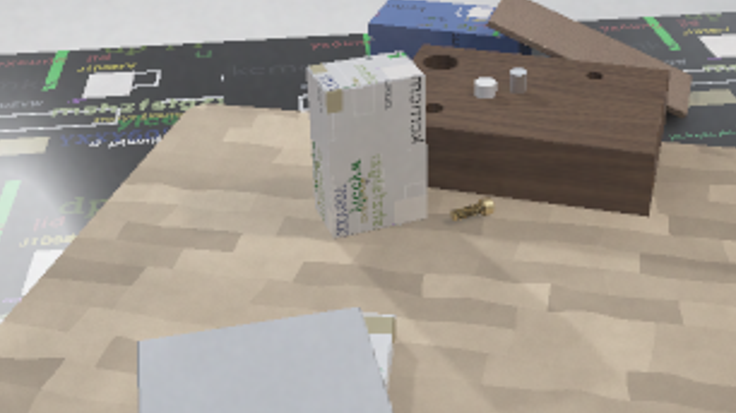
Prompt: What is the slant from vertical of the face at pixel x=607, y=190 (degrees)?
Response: 0

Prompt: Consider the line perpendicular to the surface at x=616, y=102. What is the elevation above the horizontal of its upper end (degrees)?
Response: 90

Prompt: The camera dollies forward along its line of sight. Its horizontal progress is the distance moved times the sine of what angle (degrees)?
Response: 58

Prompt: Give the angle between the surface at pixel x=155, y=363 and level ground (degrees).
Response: 0

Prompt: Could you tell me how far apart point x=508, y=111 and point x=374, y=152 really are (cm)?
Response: 9

